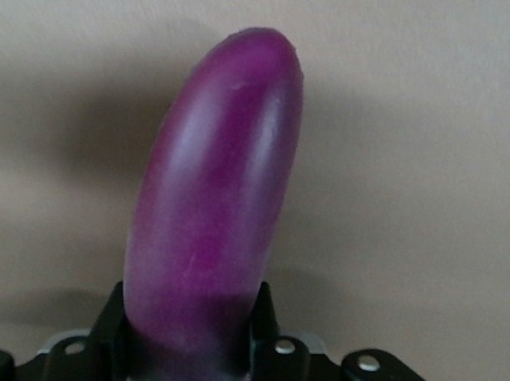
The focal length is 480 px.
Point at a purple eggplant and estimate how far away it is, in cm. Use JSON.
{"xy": [220, 163], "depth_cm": 10.7}
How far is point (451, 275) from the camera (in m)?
0.178
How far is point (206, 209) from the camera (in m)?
0.110
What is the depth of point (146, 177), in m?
0.120
